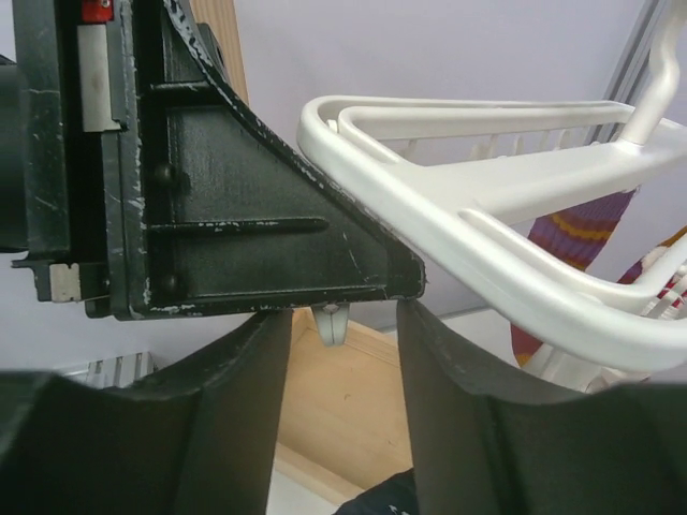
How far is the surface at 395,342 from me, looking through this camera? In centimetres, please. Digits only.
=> 63.8
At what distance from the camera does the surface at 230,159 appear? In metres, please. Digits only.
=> 0.104
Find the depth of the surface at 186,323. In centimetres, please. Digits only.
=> 63.8
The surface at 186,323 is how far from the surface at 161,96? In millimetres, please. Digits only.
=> 593
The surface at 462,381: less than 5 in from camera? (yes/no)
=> Yes.
